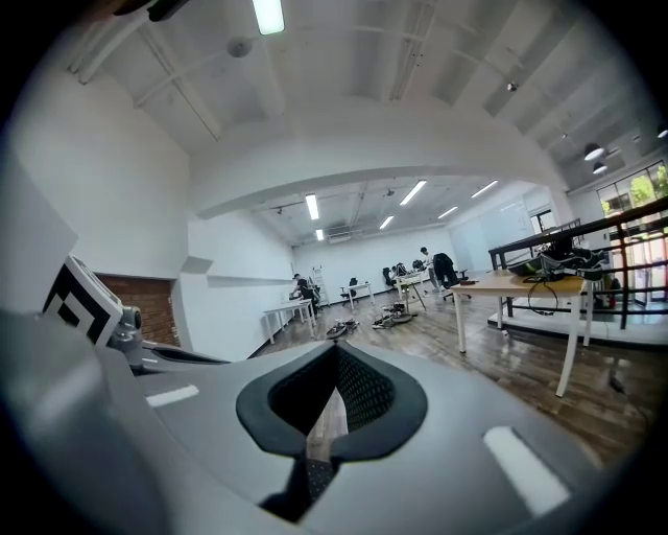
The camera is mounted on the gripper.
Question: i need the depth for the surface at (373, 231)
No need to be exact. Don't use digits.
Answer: Nineteen feet

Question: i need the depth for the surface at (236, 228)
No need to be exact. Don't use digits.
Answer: Eight feet

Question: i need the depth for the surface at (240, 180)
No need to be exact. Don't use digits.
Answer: Five feet

